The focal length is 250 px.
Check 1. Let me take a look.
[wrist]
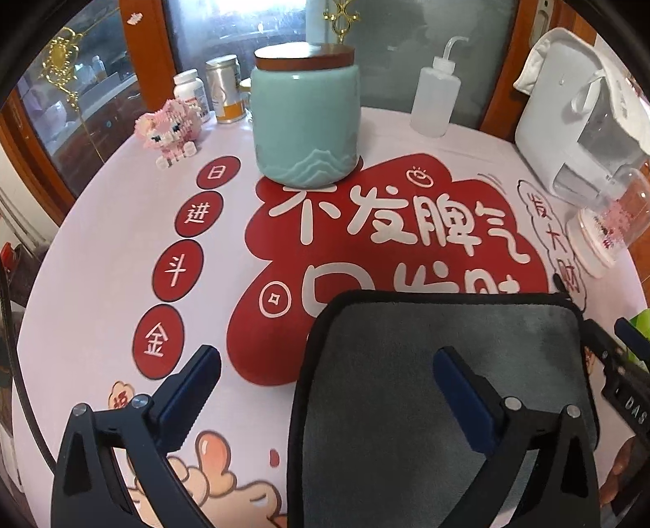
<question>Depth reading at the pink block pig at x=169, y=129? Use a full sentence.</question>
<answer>The pink block pig at x=169, y=129 lies at roughly 253 mm from the camera.</answer>
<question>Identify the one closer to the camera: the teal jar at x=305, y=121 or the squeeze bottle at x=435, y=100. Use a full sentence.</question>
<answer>Between the teal jar at x=305, y=121 and the squeeze bottle at x=435, y=100, the one closer to the camera is the teal jar.</answer>
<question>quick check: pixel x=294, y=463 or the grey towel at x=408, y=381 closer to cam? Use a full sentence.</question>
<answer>Of the two, pixel x=294, y=463 and the grey towel at x=408, y=381, the one nearest the camera is pixel x=294, y=463.</answer>
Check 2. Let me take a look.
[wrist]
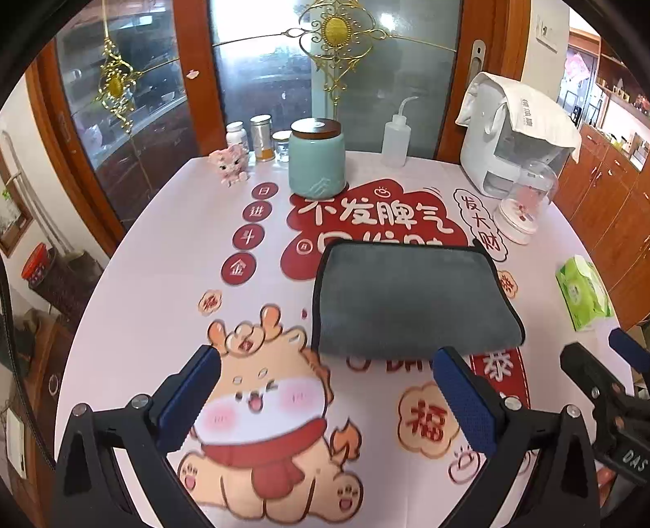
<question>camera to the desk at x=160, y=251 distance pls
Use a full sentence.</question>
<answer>Relative to the camera, the desk at x=160, y=251 sits at a depth of 398 mm.</answer>
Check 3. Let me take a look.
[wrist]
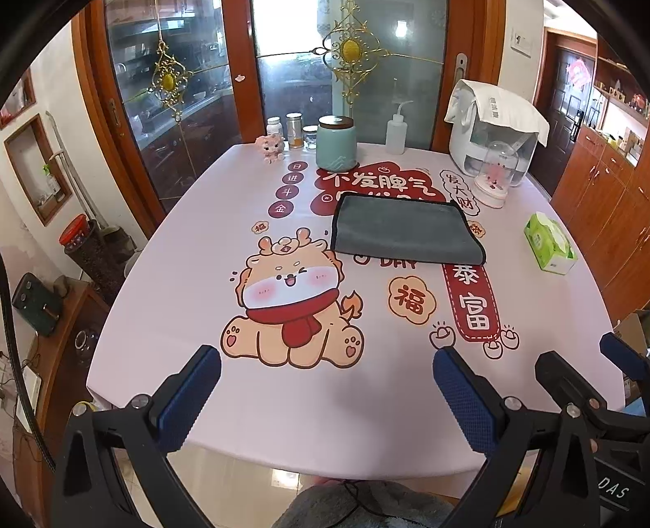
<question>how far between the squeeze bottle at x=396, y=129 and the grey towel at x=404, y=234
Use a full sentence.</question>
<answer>The segment joining the squeeze bottle at x=396, y=129 and the grey towel at x=404, y=234 has a length of 415 mm.</answer>
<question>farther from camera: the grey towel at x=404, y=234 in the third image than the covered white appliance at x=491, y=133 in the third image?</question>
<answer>nope</answer>
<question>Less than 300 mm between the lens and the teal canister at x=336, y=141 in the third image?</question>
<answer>nope</answer>
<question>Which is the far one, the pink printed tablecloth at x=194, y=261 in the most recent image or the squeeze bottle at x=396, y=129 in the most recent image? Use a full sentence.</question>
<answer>Measured from the camera, the farther of the pink printed tablecloth at x=194, y=261 in the most recent image and the squeeze bottle at x=396, y=129 in the most recent image is the squeeze bottle.</answer>
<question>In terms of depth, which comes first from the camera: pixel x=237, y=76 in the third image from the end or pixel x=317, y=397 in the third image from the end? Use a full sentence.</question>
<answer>Measured from the camera, the closer of pixel x=237, y=76 in the third image from the end and pixel x=317, y=397 in the third image from the end is pixel x=317, y=397 in the third image from the end.</answer>
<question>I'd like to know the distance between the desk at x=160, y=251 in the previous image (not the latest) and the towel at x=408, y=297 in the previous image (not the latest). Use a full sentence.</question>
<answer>distance from the desk at x=160, y=251 in the previous image (not the latest) to the towel at x=408, y=297 in the previous image (not the latest) is roughly 425 mm</answer>
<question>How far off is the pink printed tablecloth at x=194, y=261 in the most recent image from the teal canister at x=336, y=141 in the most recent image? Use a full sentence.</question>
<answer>A straight line from the teal canister at x=336, y=141 in the most recent image to the pink printed tablecloth at x=194, y=261 in the most recent image would be 430 mm long.</answer>
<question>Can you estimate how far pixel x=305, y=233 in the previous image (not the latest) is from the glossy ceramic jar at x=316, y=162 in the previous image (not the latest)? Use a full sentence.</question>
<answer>The segment joining the glossy ceramic jar at x=316, y=162 in the previous image (not the latest) and pixel x=305, y=233 in the previous image (not the latest) has a length of 126 mm.</answer>
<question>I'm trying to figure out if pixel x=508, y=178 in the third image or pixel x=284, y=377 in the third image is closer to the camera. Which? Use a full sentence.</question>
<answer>When pixel x=508, y=178 in the third image and pixel x=284, y=377 in the third image are compared by distance to the camera, the closer is pixel x=284, y=377 in the third image.</answer>
